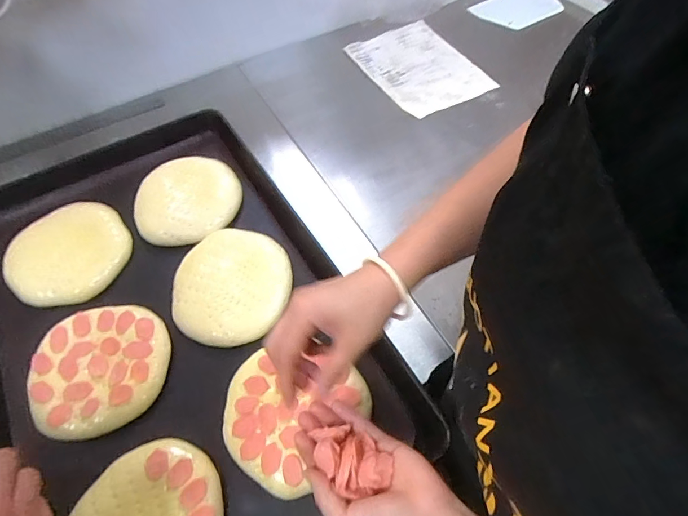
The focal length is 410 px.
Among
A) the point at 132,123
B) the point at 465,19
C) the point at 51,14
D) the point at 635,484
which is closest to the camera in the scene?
the point at 635,484

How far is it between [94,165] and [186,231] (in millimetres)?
191

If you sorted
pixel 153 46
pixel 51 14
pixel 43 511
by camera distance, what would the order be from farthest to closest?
pixel 153 46
pixel 51 14
pixel 43 511

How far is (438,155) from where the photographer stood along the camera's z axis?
654 millimetres

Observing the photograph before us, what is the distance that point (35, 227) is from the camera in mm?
552

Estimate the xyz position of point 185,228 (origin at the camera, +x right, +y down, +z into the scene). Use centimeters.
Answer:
(-21.6, -4.0, 56.1)

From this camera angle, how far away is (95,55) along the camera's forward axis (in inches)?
29.13

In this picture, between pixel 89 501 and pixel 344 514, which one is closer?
pixel 344 514

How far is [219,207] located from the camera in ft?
1.910

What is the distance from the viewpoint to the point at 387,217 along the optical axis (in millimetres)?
597

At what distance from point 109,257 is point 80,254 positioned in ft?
0.127

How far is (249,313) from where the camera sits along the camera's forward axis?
0.498 meters

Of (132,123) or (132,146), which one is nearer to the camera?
(132,146)

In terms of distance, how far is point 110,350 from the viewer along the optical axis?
47.0 cm

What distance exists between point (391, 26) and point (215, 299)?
2.260ft

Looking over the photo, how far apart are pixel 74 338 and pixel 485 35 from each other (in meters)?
1.049

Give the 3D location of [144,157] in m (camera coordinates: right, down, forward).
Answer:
(-0.308, -0.155, 0.635)

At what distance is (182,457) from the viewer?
41.3 centimetres

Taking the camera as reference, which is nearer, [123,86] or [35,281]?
[35,281]

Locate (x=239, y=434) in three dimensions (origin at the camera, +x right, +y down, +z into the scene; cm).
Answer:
(-10.6, 18.0, 41.9)

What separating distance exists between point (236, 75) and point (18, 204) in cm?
41.1

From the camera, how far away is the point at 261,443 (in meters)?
0.415

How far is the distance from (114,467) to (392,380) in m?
0.293
